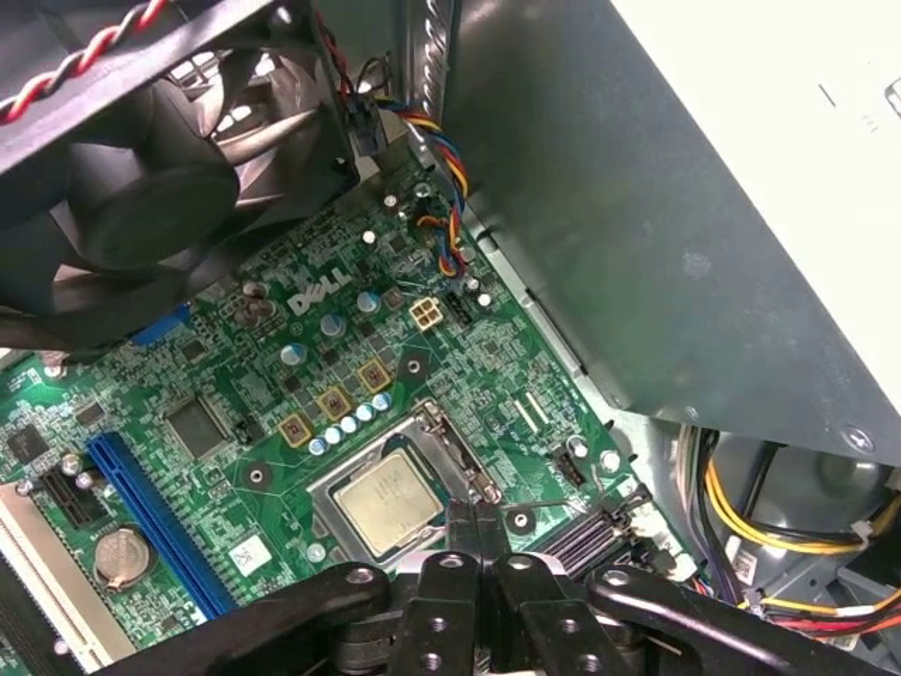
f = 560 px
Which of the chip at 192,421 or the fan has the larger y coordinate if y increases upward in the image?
The fan
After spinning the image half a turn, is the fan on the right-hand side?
Yes
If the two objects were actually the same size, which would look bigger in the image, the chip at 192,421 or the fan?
The fan
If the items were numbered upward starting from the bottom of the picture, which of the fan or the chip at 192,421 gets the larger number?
The fan
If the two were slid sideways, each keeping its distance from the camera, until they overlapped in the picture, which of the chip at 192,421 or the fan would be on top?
The fan
